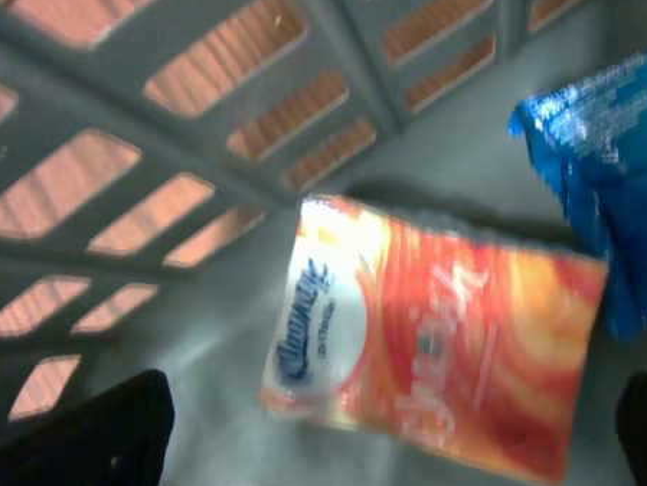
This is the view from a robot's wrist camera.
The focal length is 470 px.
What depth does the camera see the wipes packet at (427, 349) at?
10.2cm
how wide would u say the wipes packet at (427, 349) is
6.7cm
